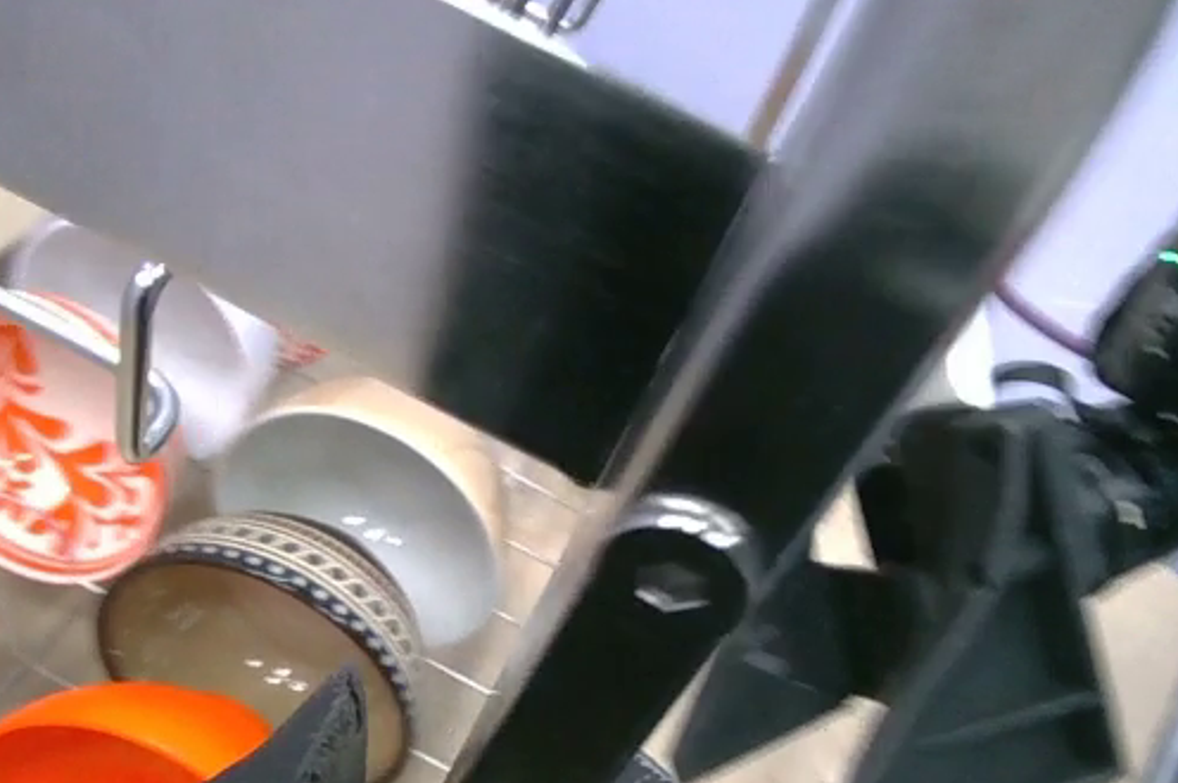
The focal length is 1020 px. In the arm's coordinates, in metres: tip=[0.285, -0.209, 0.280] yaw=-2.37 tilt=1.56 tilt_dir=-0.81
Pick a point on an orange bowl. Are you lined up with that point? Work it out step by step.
Orange bowl: at (70, 772)
Spot straight below the gripper: below the picture
Gap right in the picture: about -0.069 m
Gap up in the picture: about 0.051 m
Picture right, in the arm's axes = (cos(yaw), sin(yaw)) = (cos(-2.37), sin(-2.37)) = (-0.717, -0.697)
Picture up, in the arm's axes = (-sin(yaw), cos(yaw)) = (0.697, -0.717)
Move = gap right * picture right + gap up * picture up = -0.069 * (-0.717, -0.697) + 0.051 * (0.697, -0.717) = (0.085, 0.012) m
Target = tip + move = (0.285, -0.209) + (0.085, 0.012) = (0.370, -0.197) m
Distance to move = sqrt(0.085^2 + 0.012^2) = 0.086 m
Lined up (within 0.02 m)? 0.086 >= 0.02, so no
